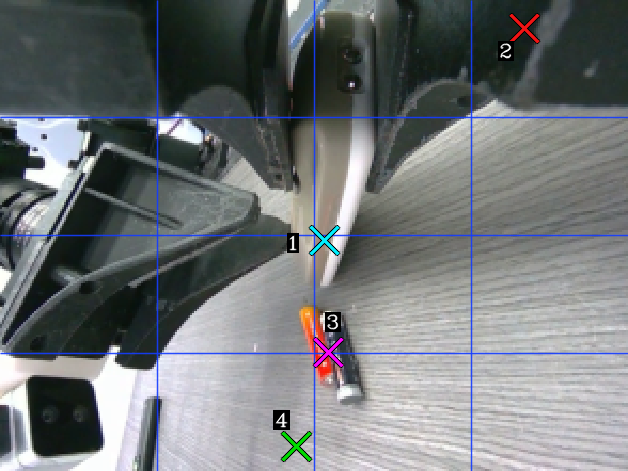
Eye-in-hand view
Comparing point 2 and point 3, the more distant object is point 3.
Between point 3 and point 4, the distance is 0.058 meters.
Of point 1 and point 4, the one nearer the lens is point 1.
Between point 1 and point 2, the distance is 0.119 meters.
